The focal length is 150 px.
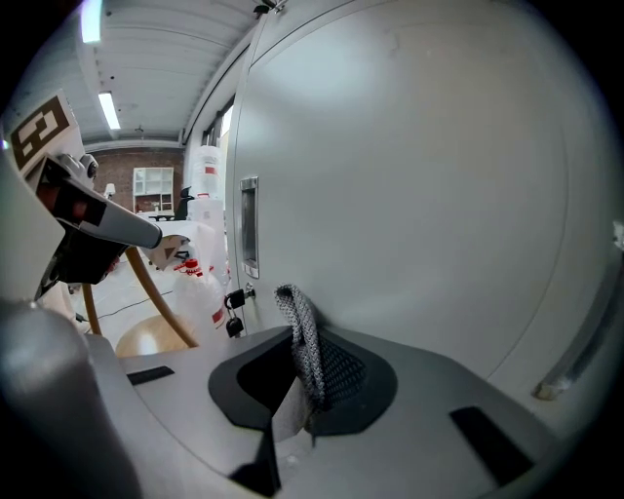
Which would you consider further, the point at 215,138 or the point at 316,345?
the point at 215,138

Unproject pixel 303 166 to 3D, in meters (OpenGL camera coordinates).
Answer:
(-0.005, 0.057, -0.089)

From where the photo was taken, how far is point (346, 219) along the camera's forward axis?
7.8cm

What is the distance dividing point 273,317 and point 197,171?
1461 millimetres

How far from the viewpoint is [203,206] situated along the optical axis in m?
1.035

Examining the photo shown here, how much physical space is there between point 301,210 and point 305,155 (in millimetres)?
37

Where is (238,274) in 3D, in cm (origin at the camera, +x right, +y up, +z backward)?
(-9.8, -3.0, -18.6)

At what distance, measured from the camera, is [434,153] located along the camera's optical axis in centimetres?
4.5

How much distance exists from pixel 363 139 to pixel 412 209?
0.141 feet

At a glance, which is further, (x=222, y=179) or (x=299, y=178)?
(x=222, y=179)

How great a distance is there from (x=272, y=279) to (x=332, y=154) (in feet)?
0.369

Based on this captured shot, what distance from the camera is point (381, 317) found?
0.075 metres

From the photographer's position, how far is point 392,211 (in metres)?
0.062

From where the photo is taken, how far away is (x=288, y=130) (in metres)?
0.090

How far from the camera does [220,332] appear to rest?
0.649m

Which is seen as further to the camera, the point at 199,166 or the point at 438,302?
the point at 199,166

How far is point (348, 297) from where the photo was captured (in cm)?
8.7

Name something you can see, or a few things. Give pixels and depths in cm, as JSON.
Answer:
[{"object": "locker door", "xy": [419, 194], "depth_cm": 5.3}]
